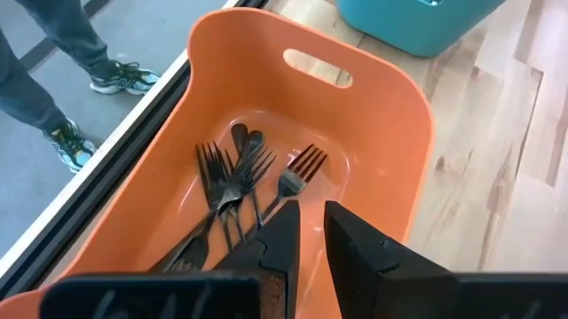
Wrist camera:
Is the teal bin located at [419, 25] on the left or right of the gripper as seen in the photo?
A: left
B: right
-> B
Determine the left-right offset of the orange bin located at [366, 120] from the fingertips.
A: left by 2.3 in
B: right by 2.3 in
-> B
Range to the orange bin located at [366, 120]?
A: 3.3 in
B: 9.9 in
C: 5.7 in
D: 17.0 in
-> B
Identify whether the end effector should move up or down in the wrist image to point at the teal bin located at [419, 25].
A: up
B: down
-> A
